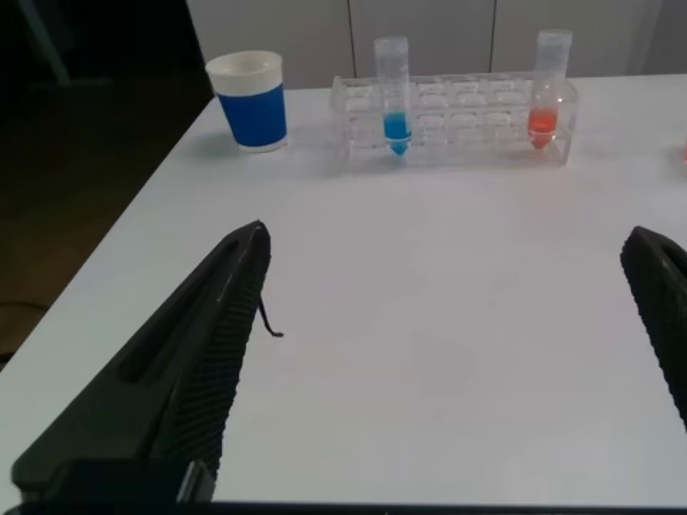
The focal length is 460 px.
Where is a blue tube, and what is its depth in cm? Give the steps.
Position in the image: (392, 99)
Endpoints: (390, 36), (396, 154)
Span in the image = √((396 − 390)² + (154 − 36)²) = 118 px
Real span ≈ 11.0 cm
Distance from the camera = focal length × real span ÷ span in the image = 460 × 11.0 ÷ 118 = 42.9 cm
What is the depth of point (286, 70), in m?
1.28
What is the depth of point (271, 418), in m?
0.27
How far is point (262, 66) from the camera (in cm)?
50.2
